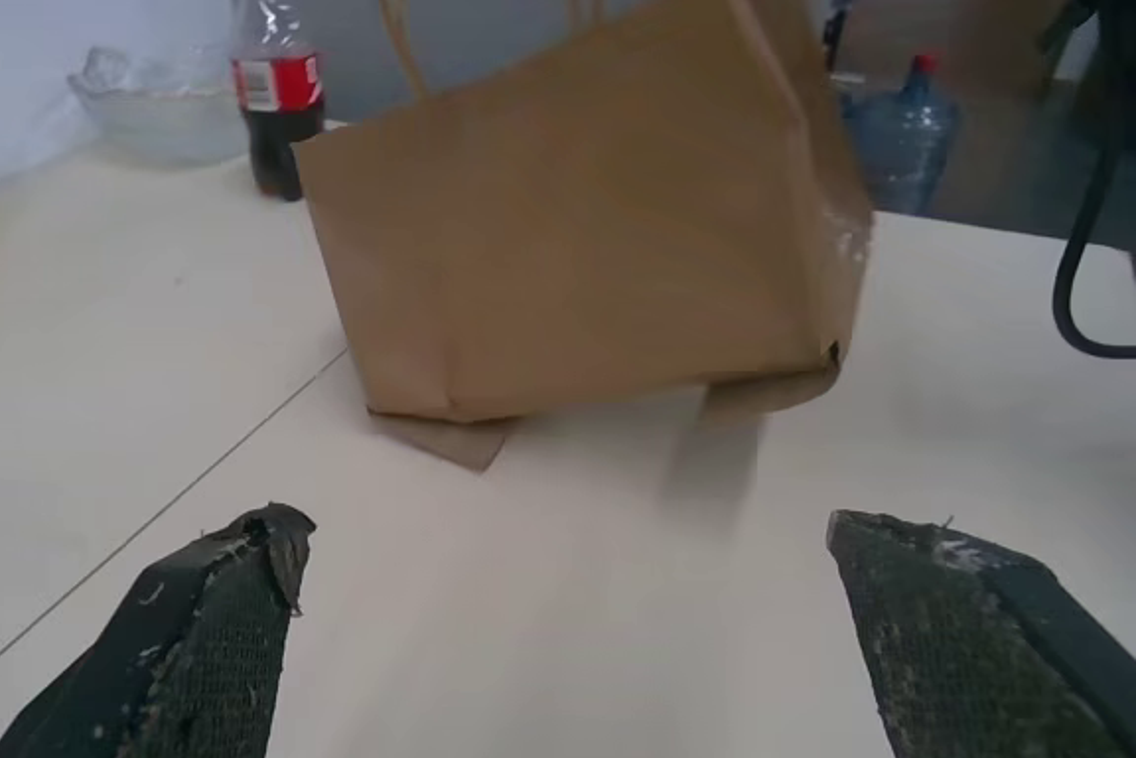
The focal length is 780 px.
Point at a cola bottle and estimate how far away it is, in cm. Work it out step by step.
Position in the image: (275, 60)
Edge pixels: (240, 101), (320, 87)
Apparent size = √((320 - 240)² + (101 - 87)²) = 81 px
Actual size ≈ 5.4 cm
Distance from the camera = focal length × actual size / apparent size = 780 × 5.4 / 81 = 52.0 cm
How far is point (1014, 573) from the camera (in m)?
0.07
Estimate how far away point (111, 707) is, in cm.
6.0
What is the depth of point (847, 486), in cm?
32.1
